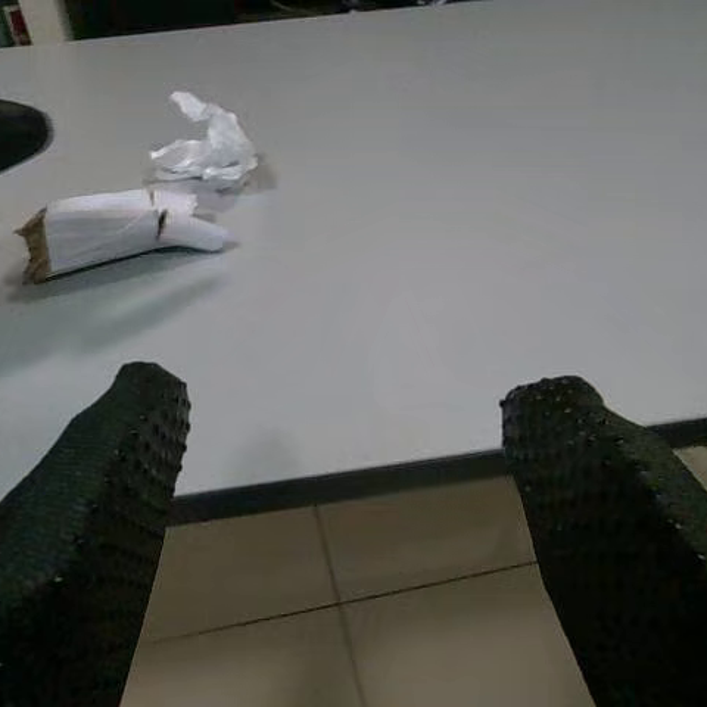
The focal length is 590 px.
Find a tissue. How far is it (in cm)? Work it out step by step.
Location: (221, 158)
Opposite edges: (196, 179), (222, 108)
Apparent size = √((222 - 196)² + (179 - 108)²) = 76 px
Physical size ≈ 4.4 cm
Distance from the camera = focal length · physical size / apparent size = 590 · 4.4 / 76 = 34.2 cm
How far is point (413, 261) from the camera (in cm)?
27.1
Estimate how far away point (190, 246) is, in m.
0.290
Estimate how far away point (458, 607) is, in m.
0.812
